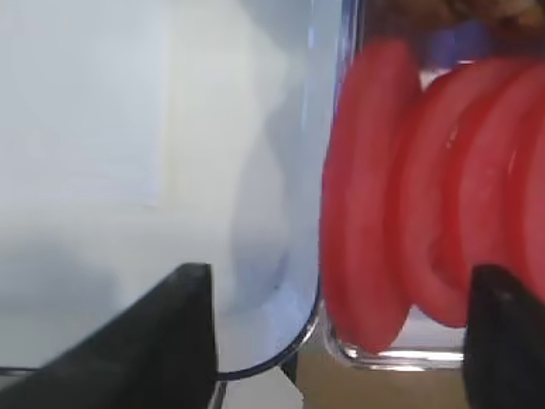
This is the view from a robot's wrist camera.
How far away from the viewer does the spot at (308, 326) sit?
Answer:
About 20.4 cm
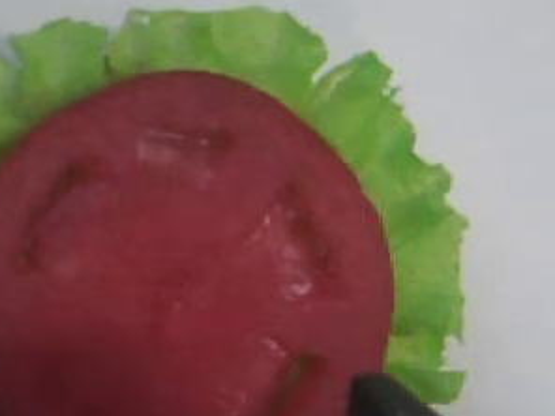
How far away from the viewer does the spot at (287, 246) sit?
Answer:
About 17.0 cm
